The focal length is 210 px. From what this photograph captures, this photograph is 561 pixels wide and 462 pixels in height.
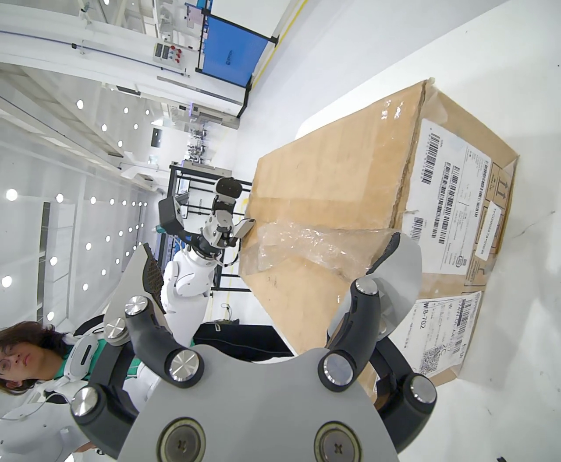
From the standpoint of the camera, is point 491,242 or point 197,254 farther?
point 197,254

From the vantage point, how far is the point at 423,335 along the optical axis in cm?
16.5

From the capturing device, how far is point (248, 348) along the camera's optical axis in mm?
935

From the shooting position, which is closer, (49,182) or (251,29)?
(251,29)

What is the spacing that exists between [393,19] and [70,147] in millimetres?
5229

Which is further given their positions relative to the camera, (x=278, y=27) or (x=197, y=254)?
(x=278, y=27)

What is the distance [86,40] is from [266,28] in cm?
290.0

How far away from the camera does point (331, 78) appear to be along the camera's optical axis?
65.19 inches

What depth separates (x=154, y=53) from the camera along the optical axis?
343.4 centimetres

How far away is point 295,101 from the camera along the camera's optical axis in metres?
2.269

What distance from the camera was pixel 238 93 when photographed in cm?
423.3

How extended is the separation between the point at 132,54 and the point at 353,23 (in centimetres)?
377.4

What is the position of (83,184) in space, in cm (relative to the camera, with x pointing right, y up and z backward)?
(-432.5, 94.6, -468.9)

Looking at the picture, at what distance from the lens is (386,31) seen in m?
1.153

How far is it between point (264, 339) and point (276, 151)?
91.7 centimetres

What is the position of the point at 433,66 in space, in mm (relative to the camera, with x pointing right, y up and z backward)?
(223, 218, -262)

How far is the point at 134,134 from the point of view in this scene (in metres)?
5.298
